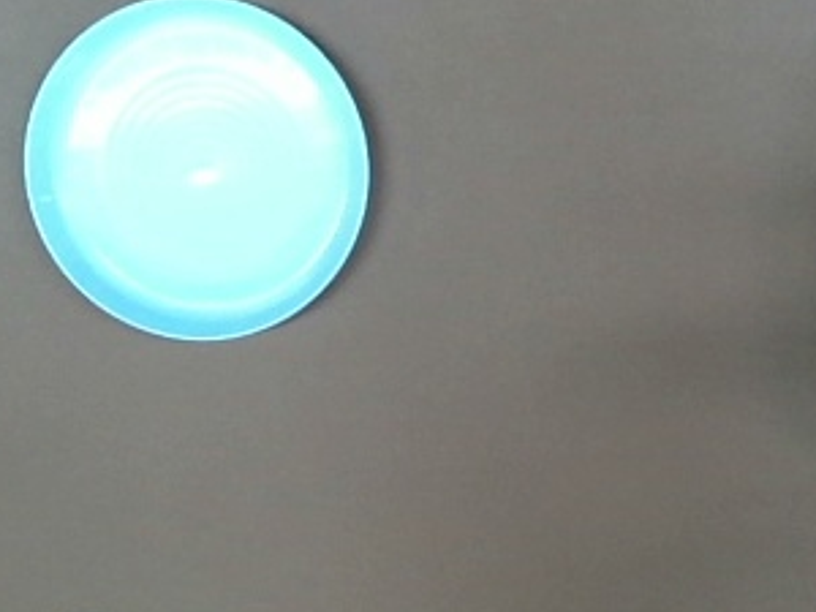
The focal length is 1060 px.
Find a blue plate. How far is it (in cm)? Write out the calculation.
Pixel: (199, 170)
Endpoints: (25, 168), (371, 168)
Size in the image = 371 - 25 = 346 px
True size: about 18.5 cm
Distance = focal length * true size / size in the image = 1060 * 18.5 / 346 = 56.7 cm
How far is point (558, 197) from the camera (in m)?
0.583
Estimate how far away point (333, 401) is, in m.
0.600
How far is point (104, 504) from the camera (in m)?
0.608
